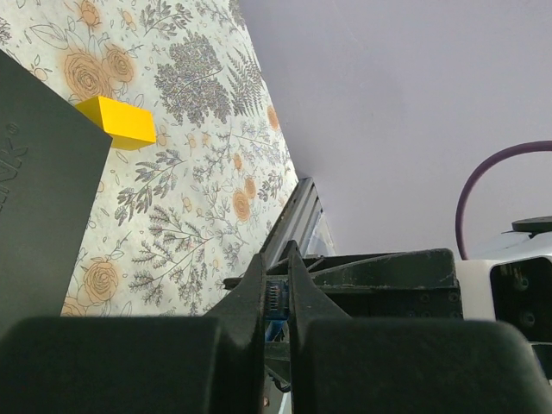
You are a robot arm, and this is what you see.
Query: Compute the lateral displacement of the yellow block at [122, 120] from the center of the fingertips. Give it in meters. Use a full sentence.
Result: The lateral offset of the yellow block at [122, 120] from the gripper fingertips is 0.110 m to the left.
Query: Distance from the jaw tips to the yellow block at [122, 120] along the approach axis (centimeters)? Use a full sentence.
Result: Measured along the approach axis, the fingertips are short of the yellow block at [122, 120] by 12.9 cm.
